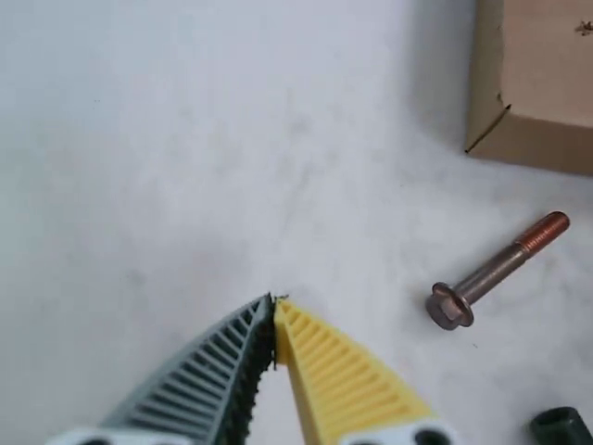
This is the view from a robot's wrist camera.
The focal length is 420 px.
Depth comparison of the loose sleeve seen at (561, 427) and the slanted bolt seen at (496, 271): the farther is the slanted bolt.
Depth comparison of pixel (560, 133) and pixel (83, 172): the farther is pixel (83, 172).
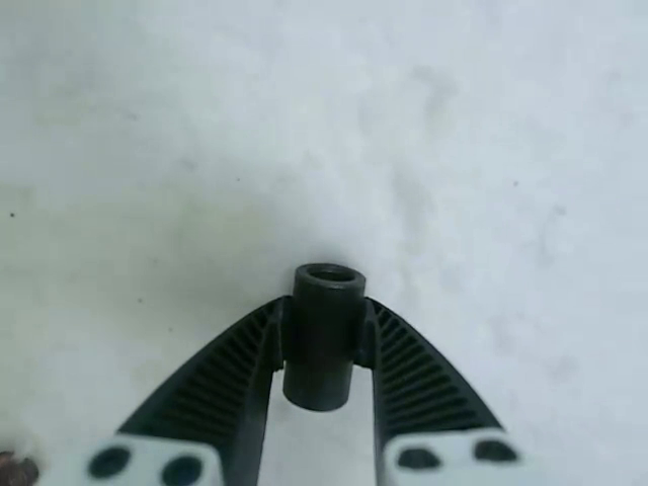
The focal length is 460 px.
Depth comparison of pixel (280, 32) and pixel (29, 275): the farther is pixel (29, 275).
Depth comparison of pixel (19, 454) and pixel (530, 201): the farther is pixel (19, 454).
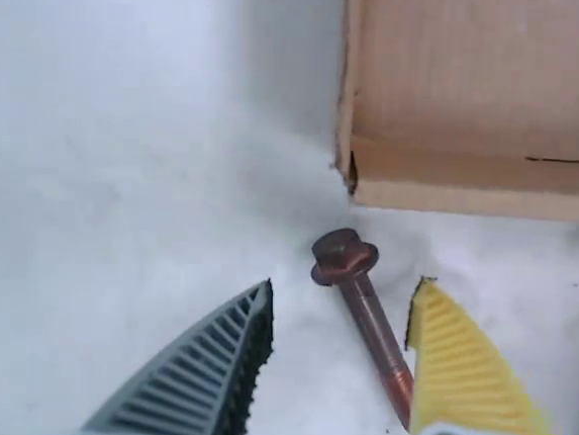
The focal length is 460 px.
Depth comparison of pixel (480, 189) and pixel (64, 346): the farther is pixel (64, 346).
